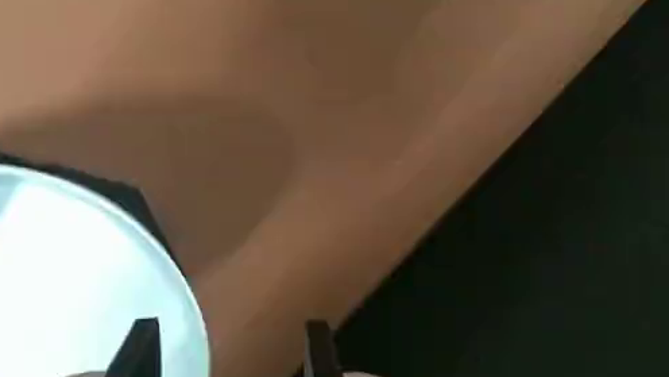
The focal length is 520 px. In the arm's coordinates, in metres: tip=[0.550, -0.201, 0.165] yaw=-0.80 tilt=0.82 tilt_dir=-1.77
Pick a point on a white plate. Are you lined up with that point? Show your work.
White plate: at (41, 284)
Spot straight below the gripper: (76, 78)
Error right in the image ~ -0.053 m
Error up in the image ~ -0.088 m
Image right, in the arm's axes = (cos(yaw), sin(yaw)) = (cos(-0.80), sin(-0.80)) = (0.697, -0.717)
Image up, in the arm's axes = (-sin(yaw), cos(yaw)) = (0.717, 0.697)
Move = error right * image right + error up * image up = -0.053 * (0.697, -0.717) + (-0.088) * (0.717, 0.697) = (-0.100, -0.023) m
New position = tip + move = (0.550, -0.201) + (-0.100, -0.023) = (0.450, -0.224) m
Length of the move = sqrt((-0.100)**2 + (-0.023)**2) = 0.103 m
Lined up (within 0.02 m)? 0.103 >= 0.02, so no
